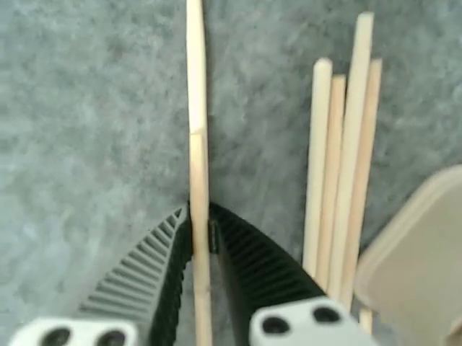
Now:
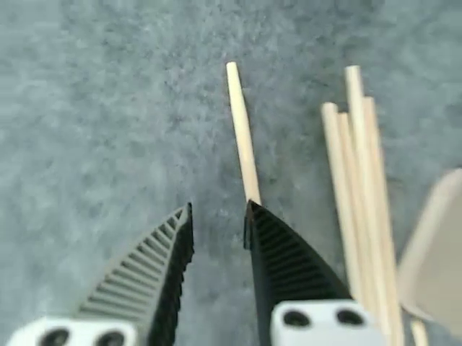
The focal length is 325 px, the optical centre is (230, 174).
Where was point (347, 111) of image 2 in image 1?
[347, 74]
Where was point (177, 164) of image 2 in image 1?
[118, 110]
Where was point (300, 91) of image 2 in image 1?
[290, 37]
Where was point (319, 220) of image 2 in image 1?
[284, 197]
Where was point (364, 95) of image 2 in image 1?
[373, 56]
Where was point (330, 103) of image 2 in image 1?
[328, 61]
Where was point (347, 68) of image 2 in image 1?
[359, 17]
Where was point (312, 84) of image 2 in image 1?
[308, 30]
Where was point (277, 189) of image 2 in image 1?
[240, 156]
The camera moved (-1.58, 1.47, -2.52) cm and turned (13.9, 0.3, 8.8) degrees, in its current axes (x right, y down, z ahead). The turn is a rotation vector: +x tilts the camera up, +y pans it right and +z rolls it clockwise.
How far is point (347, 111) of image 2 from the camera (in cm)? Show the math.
In image 1: (347, 74)
Lens distortion: small
Corrected for the turn = (347, 74) rotated by (-13.9, -0.3, -8.8) degrees = (329, 140)
Parallax in y = 140 - 111 = 29 px
Pixels from centre = 140 - 174 = -34 px
Depth = (focal length * move down - pixels from centre * move ahead) / parallax = (325 * 1.47 - (-34) * (-2.52)) / 29 = (477.75 - 85.68) / 29 = 392.07 / 29 = 13.5 cm
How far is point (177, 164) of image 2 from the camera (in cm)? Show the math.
In image 1: (118, 110)
Lens distortion: small
Corrected for the turn = (118, 110) rotated by (-13.9, -0.3, -8.8) degrees = (115, 207)
Parallax in x = 115 - 177 = -62 px
Pixels from centre = 115 - 230 = -115 px
Depth = (focal length * move right - pixels from centre * move ahead) / parallax = (325 * (-1.58) - (-115) * (-2.52)) / (-62) = (-513.5 - 289.8) / (-62) = -803.3 / (-62) = 13.0 cm
